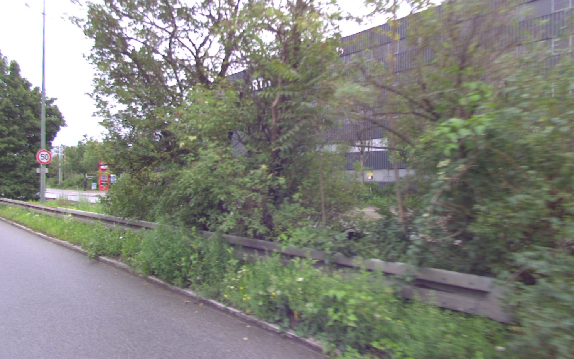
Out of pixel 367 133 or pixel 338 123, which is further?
pixel 338 123

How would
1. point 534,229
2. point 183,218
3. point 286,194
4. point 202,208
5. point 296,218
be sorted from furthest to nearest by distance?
point 183,218 → point 202,208 → point 286,194 → point 296,218 → point 534,229

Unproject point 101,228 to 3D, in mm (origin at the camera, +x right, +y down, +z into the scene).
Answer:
(-3830, 978, 8015)

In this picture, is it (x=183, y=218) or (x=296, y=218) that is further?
(x=183, y=218)

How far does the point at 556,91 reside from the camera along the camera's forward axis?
3193 millimetres

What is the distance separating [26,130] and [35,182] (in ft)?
9.00

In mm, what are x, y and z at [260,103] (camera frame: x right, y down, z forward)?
(-379, -1059, 5529)

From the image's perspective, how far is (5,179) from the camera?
19.2 m

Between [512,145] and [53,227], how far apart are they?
10.6 m

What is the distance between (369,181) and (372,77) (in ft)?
5.99

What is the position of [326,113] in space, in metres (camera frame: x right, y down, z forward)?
(0.50, -0.81, 4.87)

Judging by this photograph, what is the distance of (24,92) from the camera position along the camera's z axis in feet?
65.9

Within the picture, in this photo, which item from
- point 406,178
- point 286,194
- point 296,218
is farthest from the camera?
point 286,194

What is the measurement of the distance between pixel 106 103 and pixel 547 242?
7111 mm

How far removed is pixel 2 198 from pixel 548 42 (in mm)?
23131

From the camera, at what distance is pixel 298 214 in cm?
461

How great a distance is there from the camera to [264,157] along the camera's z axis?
17.1 ft

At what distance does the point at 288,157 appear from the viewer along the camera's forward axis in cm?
524

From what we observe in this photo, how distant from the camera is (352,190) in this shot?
5733 millimetres

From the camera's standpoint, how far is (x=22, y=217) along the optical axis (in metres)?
13.0

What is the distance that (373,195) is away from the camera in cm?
522

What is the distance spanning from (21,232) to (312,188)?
1039cm

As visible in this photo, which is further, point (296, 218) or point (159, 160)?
point (159, 160)
